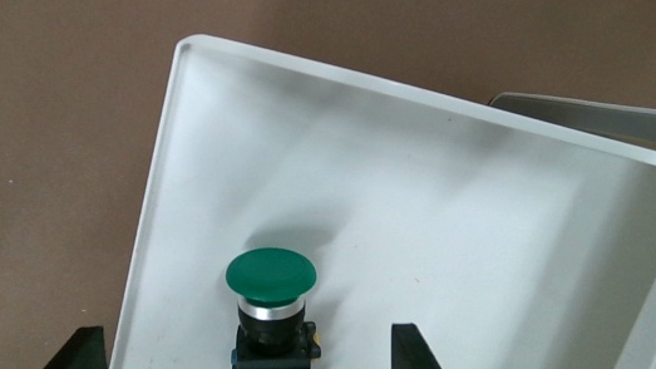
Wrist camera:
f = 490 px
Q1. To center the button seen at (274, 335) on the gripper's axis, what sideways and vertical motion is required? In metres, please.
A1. 0.009 metres right / 0.021 metres down

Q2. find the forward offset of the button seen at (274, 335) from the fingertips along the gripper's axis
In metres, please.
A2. 0.039 metres

